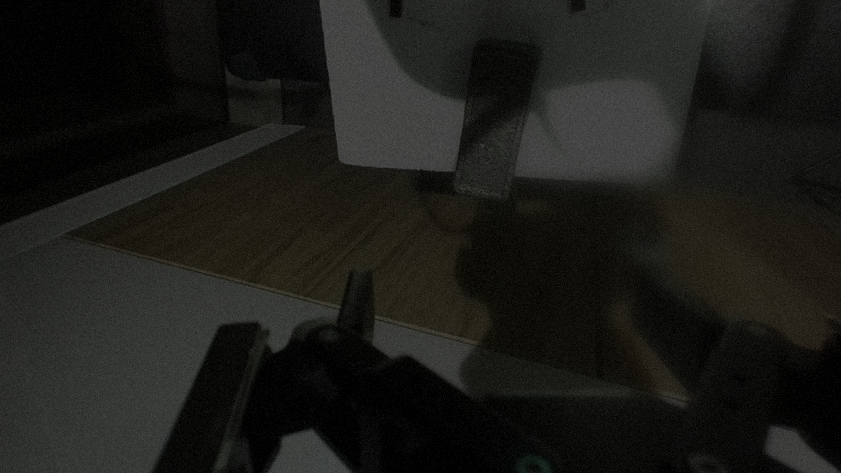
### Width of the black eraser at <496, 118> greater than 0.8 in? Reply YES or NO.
YES.

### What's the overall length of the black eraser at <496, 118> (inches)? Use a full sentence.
A ruler laid along the black eraser at <496, 118> would read about 5.0 in.

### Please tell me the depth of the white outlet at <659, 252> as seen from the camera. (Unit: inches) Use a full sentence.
The photo places the white outlet at <659, 252> at a depth of 36.4 in.

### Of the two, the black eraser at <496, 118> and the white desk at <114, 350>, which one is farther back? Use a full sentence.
Between the white desk at <114, 350> and the black eraser at <496, 118>, the one that lies farther from the camera is the white desk.

